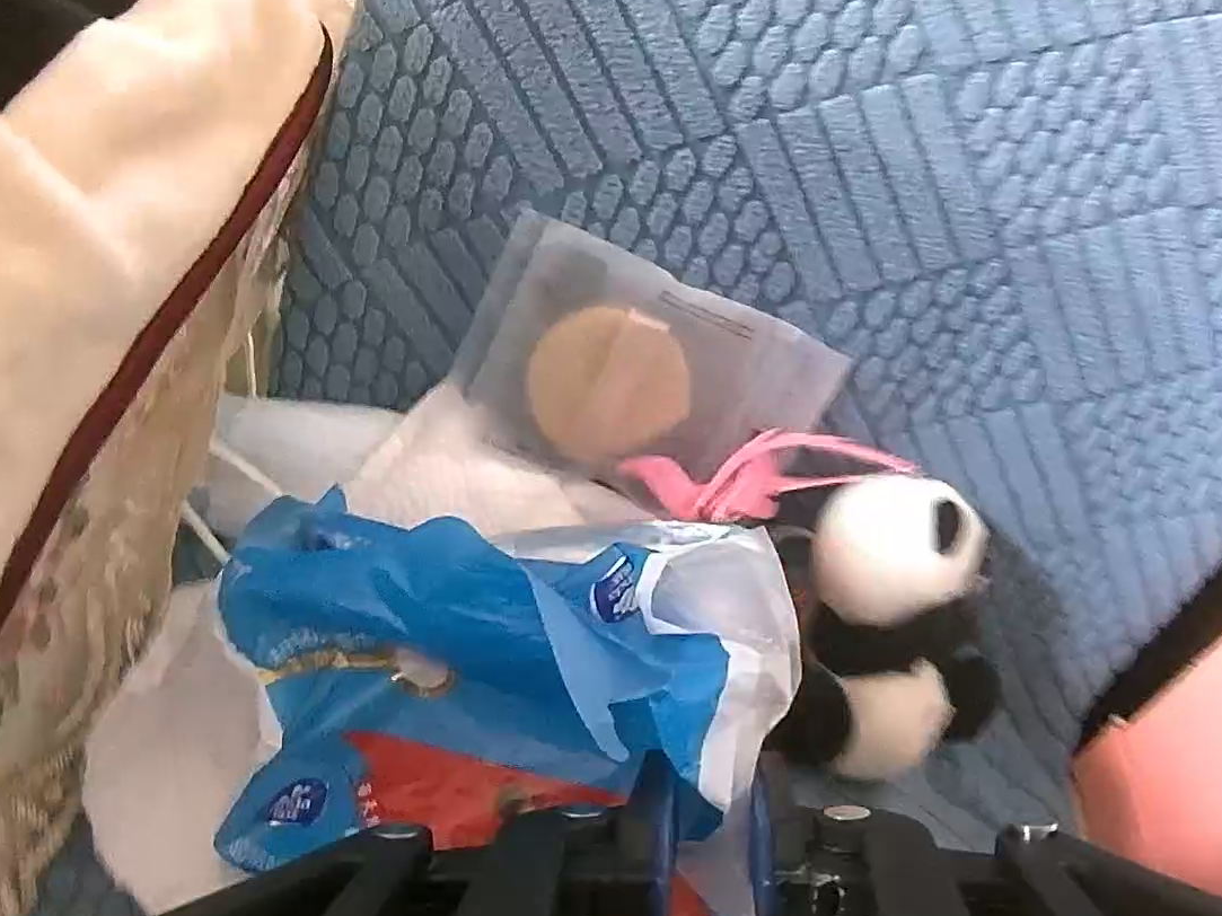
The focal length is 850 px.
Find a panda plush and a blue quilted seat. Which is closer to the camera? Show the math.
Panda plush: at (887, 566), depth ≈ 26.3 cm
Blue quilted seat: at (1113, 165), depth ≈ 20.7 cm
Compare the depths: 20.7 < 26.3
Answer: blue quilted seat
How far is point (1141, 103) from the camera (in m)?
0.193
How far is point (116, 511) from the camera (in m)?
0.183
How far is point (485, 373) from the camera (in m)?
0.248
